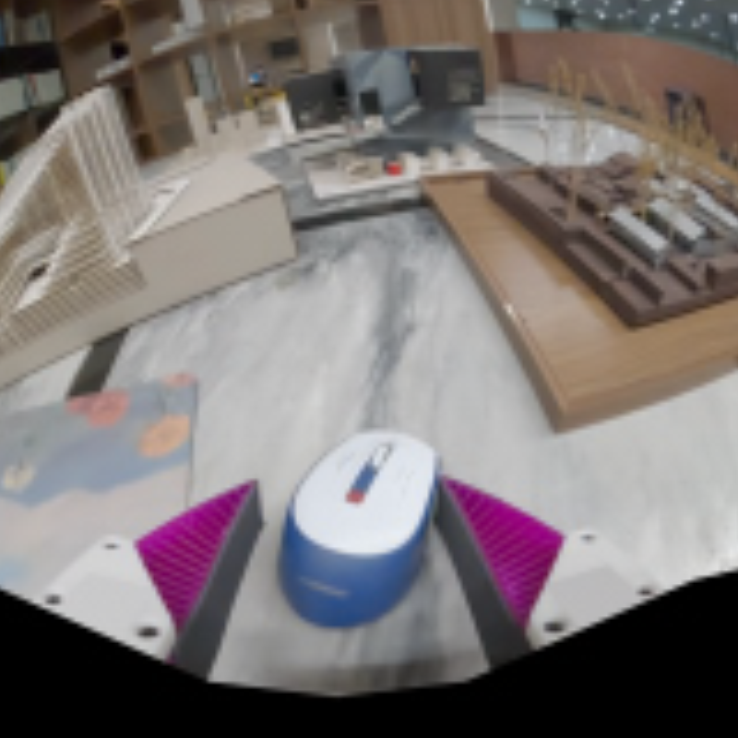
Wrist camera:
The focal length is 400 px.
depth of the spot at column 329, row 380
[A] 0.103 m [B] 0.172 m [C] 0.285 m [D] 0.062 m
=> [C]
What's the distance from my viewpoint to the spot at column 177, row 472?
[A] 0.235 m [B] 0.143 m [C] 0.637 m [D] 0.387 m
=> [A]
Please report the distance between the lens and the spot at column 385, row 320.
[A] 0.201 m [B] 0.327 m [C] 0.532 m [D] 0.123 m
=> [B]
